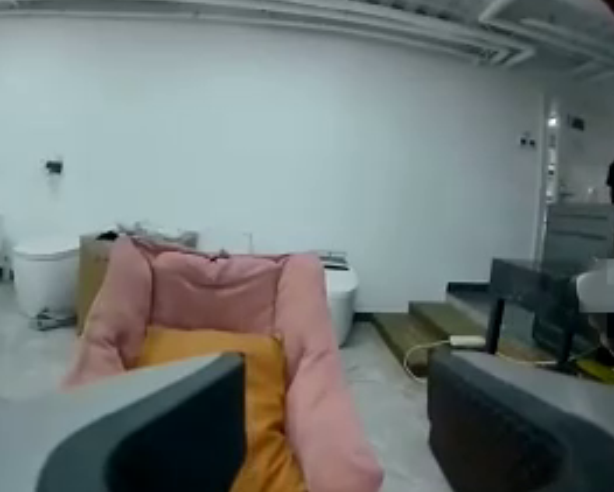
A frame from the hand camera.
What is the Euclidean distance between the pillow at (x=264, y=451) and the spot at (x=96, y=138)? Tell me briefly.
Just about 291 centimeters.
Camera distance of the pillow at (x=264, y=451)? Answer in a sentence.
Its depth is about 67 centimeters.
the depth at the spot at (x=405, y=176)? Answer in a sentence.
I'd say 288 centimeters.
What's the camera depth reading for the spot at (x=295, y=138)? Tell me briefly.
Roughly 278 centimeters.
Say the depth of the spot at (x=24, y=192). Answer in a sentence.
It's about 267 centimeters away.
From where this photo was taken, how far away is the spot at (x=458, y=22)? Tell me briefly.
Maybe 239 centimeters.
